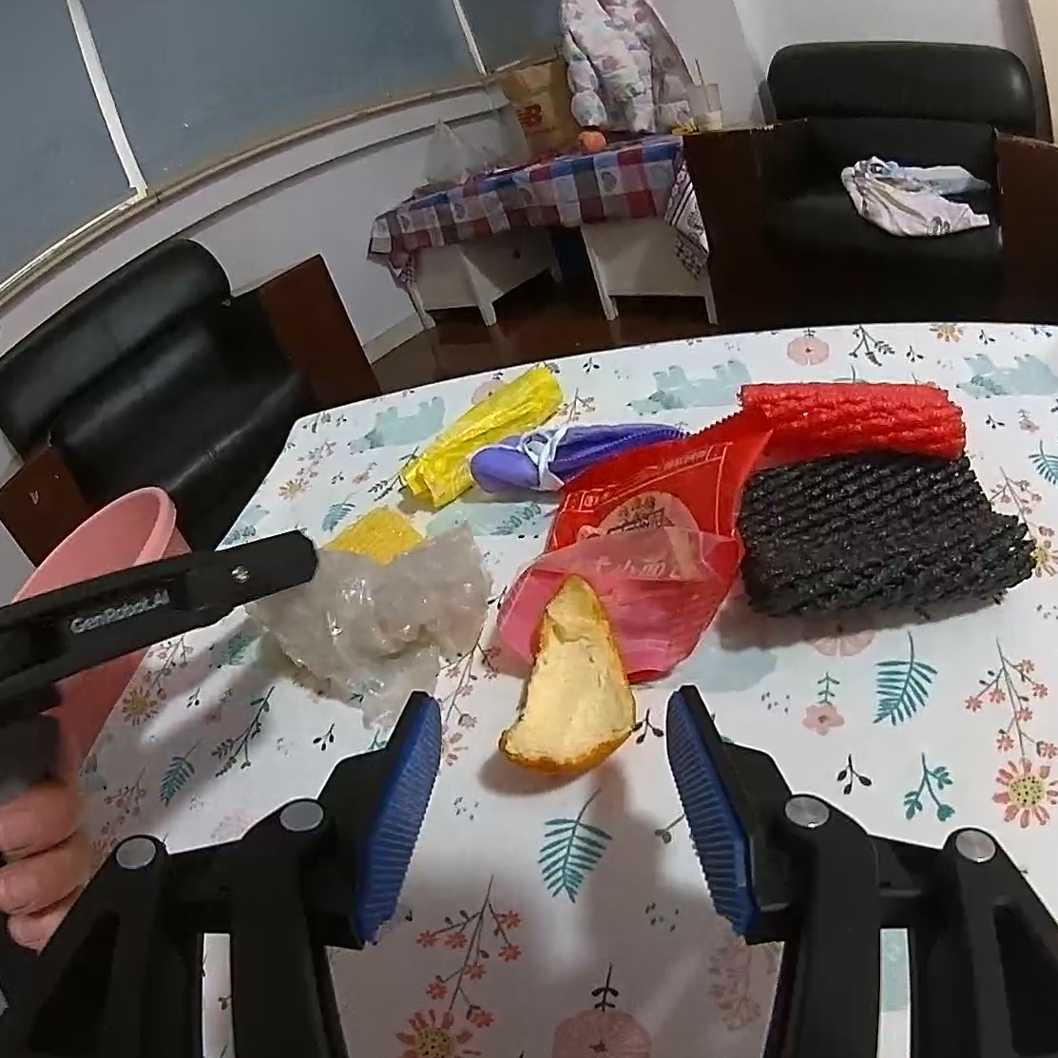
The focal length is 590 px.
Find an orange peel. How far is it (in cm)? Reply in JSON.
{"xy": [573, 693], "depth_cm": 17.0}
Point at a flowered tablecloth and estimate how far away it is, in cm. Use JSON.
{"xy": [991, 769], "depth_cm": 11.9}
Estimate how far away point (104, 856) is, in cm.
17.2
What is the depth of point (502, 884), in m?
0.142
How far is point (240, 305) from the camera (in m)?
1.141
